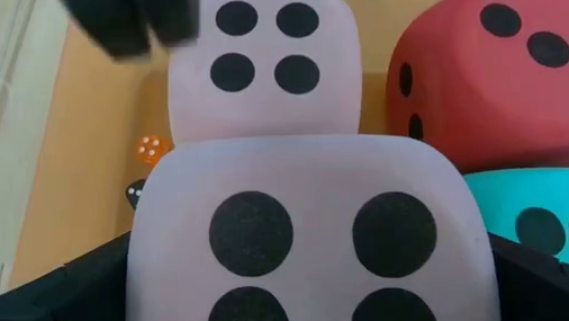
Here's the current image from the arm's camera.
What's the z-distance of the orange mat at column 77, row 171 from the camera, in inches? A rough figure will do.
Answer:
The camera is 8 inches from the orange mat at column 77, row 171.
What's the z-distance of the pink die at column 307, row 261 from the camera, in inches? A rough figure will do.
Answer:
The camera is 3 inches from the pink die at column 307, row 261.
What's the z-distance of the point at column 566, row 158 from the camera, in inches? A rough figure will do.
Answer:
The camera is 6 inches from the point at column 566, row 158.
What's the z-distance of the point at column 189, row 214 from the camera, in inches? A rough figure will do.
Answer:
The camera is 3 inches from the point at column 189, row 214.
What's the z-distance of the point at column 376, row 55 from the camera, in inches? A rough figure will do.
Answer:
The camera is 10 inches from the point at column 376, row 55.
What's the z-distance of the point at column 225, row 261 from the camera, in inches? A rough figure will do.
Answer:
The camera is 3 inches from the point at column 225, row 261.
